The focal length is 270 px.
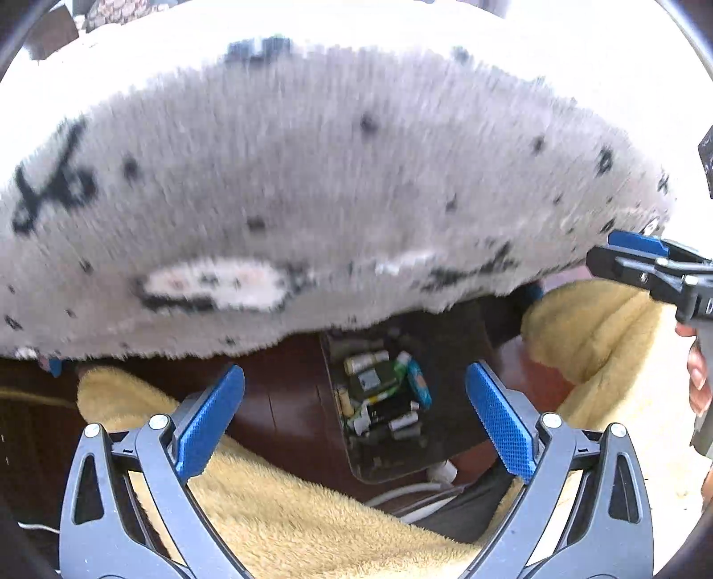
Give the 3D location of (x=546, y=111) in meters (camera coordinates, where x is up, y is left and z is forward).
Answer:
(0.101, -0.109, 0.105)

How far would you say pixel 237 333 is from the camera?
0.19 m

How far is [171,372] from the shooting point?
0.38m

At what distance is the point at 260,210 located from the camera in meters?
0.11

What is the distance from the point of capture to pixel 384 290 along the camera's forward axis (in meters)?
0.20

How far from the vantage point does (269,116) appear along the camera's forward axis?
85mm

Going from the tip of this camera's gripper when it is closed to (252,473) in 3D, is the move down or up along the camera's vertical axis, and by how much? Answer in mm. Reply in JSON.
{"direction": "down", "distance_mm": 163}

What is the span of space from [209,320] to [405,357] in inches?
15.05

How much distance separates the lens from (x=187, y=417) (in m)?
0.07

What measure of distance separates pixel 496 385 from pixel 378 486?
1.310 ft

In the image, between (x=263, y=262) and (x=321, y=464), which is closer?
(x=263, y=262)

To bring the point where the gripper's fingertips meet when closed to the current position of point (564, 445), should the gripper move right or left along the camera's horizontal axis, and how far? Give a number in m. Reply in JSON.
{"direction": "right", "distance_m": 0.058}

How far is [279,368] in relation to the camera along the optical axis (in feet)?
1.50

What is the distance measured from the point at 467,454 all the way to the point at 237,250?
52.7 cm

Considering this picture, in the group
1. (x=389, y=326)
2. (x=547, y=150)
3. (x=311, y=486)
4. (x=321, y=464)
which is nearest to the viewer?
(x=547, y=150)

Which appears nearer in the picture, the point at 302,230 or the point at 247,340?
the point at 302,230

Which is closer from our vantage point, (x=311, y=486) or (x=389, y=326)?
(x=311, y=486)

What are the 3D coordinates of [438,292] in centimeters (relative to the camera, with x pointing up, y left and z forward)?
(-0.5, -7.0, 23.0)

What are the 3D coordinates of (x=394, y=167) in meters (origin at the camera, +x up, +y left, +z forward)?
(0.051, -0.016, 0.110)

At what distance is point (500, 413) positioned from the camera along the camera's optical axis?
78mm

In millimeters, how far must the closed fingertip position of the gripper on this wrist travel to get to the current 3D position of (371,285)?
64

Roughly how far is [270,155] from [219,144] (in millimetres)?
21

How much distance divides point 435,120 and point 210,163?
9.4cm

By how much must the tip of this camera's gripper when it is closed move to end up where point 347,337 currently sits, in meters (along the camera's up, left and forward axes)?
(-0.057, 0.017, 0.355)

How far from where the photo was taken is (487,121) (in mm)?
103

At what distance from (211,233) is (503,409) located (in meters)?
0.14

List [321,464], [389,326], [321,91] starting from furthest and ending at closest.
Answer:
[389,326]
[321,464]
[321,91]
